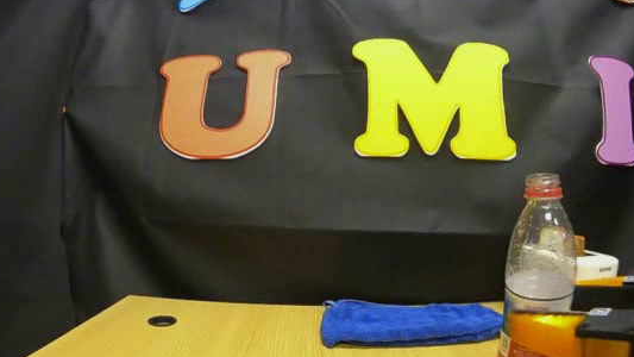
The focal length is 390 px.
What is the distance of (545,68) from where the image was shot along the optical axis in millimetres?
716

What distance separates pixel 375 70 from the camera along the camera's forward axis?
2.501 feet

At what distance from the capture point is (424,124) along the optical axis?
735mm

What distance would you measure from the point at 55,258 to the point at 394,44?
921 mm

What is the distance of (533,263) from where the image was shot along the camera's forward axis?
0.721 feet

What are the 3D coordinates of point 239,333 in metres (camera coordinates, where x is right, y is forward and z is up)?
(-0.123, 0.547, -0.277)

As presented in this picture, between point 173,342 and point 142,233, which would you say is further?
point 142,233

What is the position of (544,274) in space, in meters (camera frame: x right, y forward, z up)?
(0.153, 0.213, -0.066)

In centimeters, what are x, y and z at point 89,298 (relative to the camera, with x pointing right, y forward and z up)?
(-54.3, 74.5, -30.4)

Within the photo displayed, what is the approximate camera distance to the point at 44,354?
0.373 meters

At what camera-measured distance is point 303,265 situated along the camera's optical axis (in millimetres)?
723

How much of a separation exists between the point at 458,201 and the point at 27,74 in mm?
989

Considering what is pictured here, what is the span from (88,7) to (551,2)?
1208mm

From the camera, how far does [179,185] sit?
75.5cm

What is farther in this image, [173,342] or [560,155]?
[560,155]

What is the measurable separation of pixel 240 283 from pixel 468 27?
2.649 ft

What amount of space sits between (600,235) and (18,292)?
1.284 meters

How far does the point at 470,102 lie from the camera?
72.8 cm

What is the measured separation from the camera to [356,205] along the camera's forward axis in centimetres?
72.3

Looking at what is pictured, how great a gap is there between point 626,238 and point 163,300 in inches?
41.02
